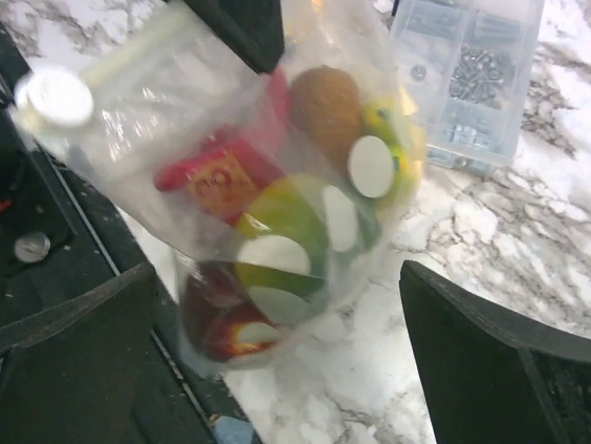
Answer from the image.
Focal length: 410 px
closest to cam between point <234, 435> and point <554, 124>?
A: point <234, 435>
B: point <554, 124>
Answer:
A
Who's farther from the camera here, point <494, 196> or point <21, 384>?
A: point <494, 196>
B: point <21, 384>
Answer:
A
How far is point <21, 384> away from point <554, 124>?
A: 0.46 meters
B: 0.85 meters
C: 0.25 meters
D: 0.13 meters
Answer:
A
